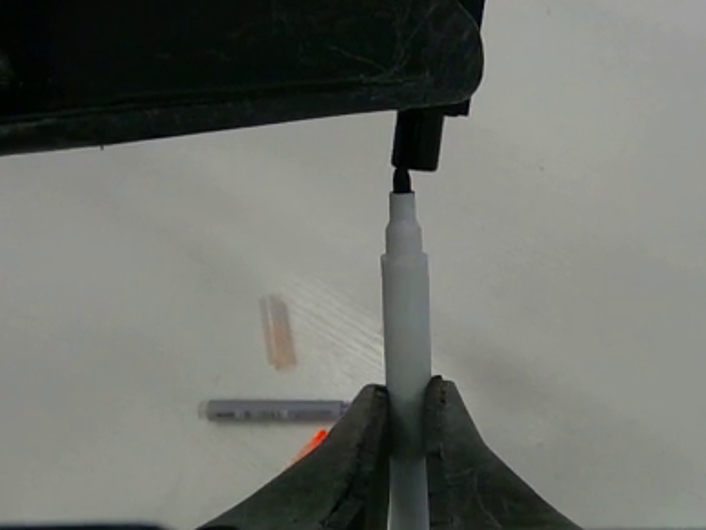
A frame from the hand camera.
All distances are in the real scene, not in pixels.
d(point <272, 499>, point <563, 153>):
354 mm.
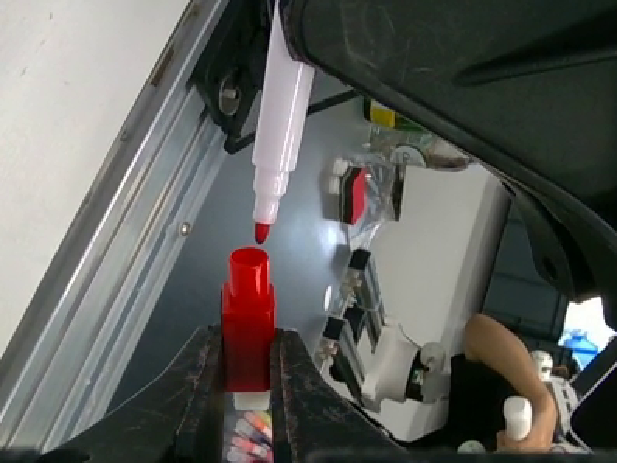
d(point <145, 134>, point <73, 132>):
62 mm.
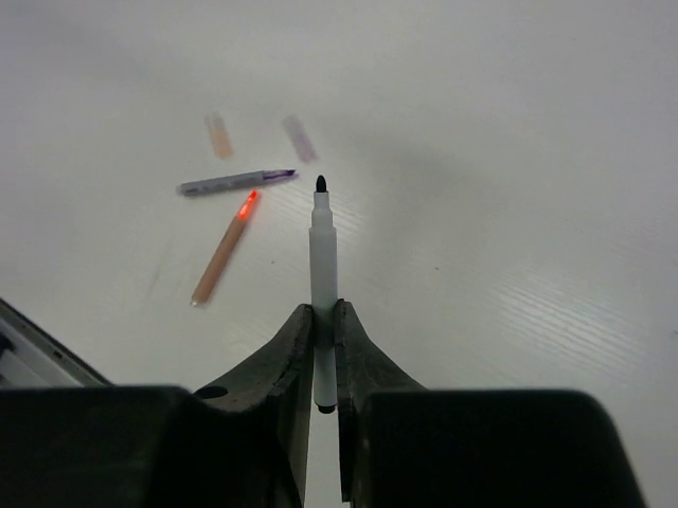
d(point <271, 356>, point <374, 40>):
319 mm.
